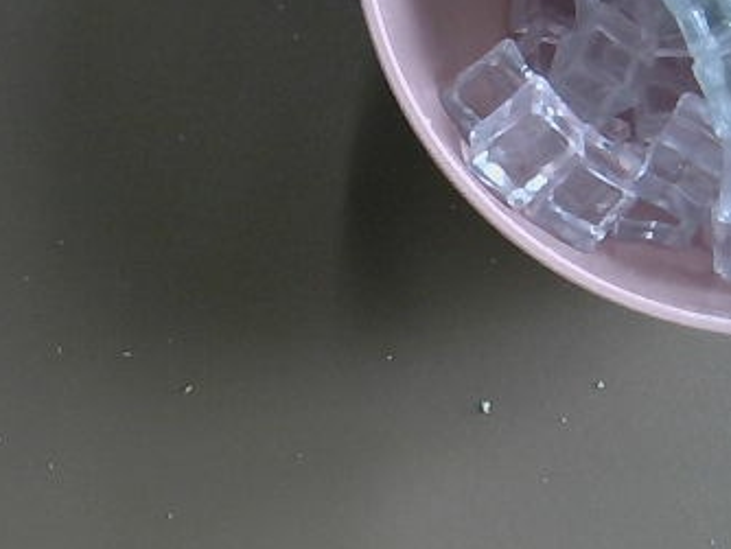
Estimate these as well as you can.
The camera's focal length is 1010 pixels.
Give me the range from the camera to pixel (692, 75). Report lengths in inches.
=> 10.8in
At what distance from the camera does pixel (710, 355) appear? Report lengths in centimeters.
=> 32.8cm
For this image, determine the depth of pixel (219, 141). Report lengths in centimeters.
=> 34.2cm
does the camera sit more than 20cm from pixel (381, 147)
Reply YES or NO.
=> YES
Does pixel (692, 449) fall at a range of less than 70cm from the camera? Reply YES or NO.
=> YES
